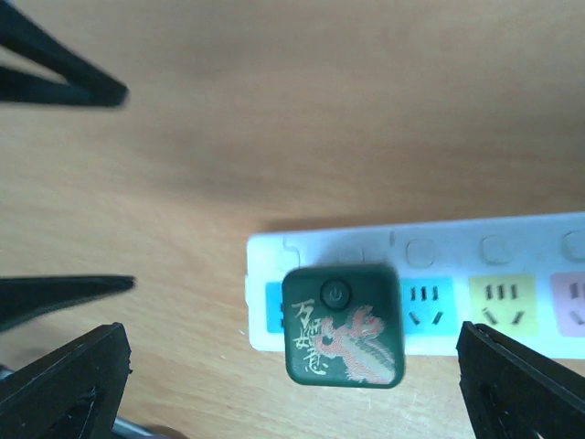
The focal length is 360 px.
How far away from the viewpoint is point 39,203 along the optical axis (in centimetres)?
35.4

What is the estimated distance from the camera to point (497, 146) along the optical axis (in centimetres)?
23.8

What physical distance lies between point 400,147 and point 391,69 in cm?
6.0

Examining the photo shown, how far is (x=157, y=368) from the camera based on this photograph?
29.3cm

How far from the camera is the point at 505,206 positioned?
0.233 meters

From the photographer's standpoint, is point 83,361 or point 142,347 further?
point 142,347

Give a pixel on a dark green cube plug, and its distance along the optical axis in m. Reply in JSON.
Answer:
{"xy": [343, 325], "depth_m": 0.167}

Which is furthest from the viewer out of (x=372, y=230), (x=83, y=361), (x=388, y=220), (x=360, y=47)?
(x=360, y=47)

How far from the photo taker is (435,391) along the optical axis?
0.231m

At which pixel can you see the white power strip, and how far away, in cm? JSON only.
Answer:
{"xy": [498, 249], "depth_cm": 20.4}

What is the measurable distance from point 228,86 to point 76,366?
27.3 centimetres

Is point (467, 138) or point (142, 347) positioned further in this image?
point (142, 347)

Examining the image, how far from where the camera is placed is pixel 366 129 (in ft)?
0.874

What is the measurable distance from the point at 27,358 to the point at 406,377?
33.8 cm

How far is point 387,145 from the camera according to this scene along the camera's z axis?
26.0 cm

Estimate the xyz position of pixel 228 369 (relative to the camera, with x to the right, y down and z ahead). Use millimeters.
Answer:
(-47, 117, 275)

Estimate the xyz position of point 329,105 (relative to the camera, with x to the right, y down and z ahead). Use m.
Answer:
(0.031, -0.086, 0.277)

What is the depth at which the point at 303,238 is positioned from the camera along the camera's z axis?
23.9cm

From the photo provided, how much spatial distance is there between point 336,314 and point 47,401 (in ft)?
0.402
